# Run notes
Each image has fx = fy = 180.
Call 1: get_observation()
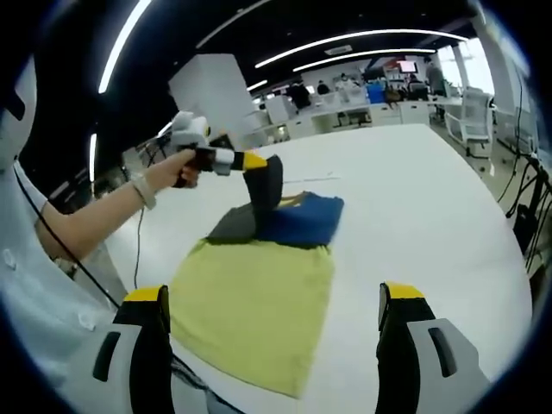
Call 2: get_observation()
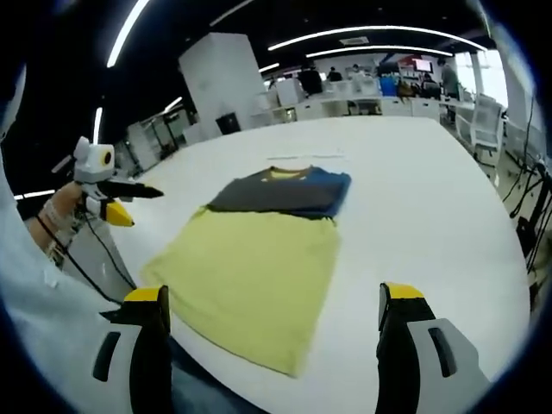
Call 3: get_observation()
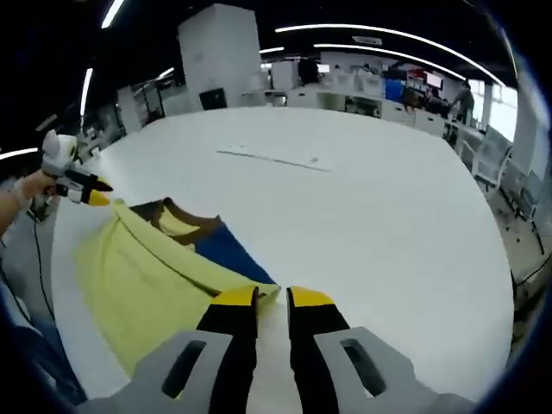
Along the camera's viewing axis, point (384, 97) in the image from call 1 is 1.67 m out.
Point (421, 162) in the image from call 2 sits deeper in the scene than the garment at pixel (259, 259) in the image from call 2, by 0.08 m.
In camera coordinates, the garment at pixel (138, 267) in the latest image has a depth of 0.19 m.
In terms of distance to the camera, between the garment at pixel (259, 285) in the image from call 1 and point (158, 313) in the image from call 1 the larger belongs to the garment at pixel (259, 285) in the image from call 1.
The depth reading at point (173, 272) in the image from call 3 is 0.19 m.
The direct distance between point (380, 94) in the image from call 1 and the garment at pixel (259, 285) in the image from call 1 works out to 2.49 m.
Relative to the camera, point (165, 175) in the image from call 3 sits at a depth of 0.39 m.
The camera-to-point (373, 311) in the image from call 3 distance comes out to 0.13 m.
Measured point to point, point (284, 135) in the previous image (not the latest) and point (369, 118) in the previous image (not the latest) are 0.48 m apart.
